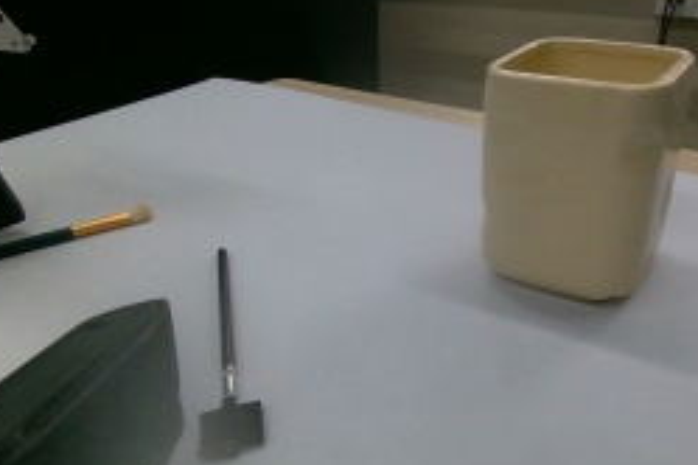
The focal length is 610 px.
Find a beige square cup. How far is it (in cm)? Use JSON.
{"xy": [584, 96], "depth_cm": 24.8}
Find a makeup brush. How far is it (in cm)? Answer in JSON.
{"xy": [138, 217], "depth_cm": 40.3}
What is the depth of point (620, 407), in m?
0.244
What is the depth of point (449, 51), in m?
1.711
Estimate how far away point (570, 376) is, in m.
0.260
